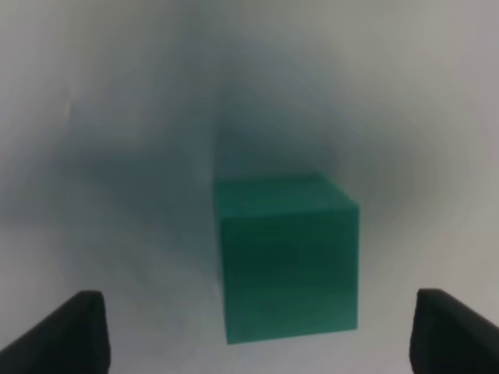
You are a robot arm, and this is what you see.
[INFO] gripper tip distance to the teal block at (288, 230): 22 millimetres
